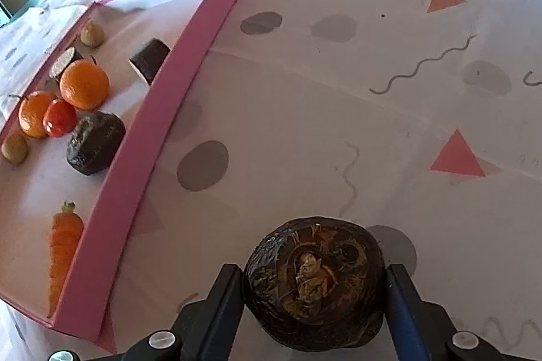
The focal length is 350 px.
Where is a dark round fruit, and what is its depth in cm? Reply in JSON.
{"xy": [315, 275], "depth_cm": 10.3}
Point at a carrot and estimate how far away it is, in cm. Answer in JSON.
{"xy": [65, 226], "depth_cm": 15.8}
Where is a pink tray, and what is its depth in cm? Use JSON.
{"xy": [11, 234], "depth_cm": 19.3}
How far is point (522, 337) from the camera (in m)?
0.114
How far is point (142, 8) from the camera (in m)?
0.307
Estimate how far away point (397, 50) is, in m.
0.203
